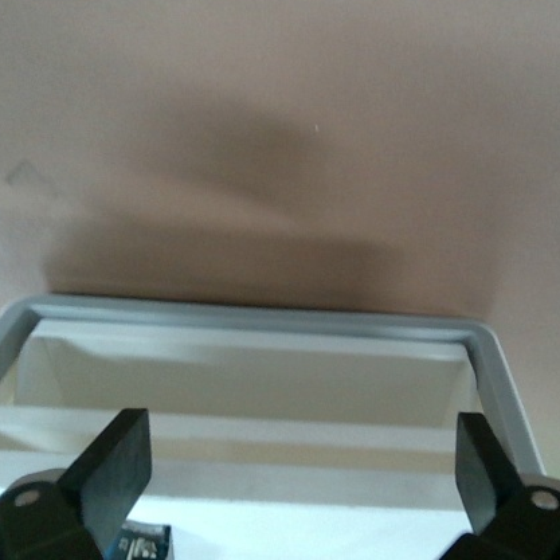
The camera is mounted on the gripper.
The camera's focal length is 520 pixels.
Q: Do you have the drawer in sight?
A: Yep.
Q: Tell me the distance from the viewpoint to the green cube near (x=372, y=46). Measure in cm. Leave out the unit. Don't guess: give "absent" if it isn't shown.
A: absent
